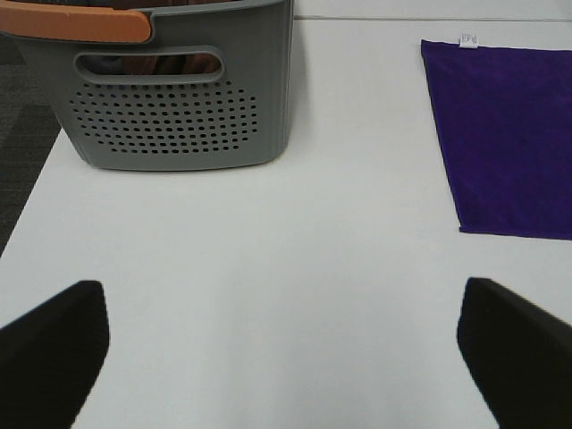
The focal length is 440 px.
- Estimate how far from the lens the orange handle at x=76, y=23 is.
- 33.0 centimeters
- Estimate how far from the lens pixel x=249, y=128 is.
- 44.1 centimeters
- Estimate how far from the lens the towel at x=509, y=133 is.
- 52.8 centimeters
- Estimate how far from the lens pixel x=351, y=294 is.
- 39.3 centimeters
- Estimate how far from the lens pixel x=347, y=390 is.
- 34.1 centimeters
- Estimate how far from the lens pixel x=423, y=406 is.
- 33.3 centimeters
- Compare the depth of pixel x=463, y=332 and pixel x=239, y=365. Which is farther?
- Pixel x=239, y=365
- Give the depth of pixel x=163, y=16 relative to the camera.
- 32.9 centimeters
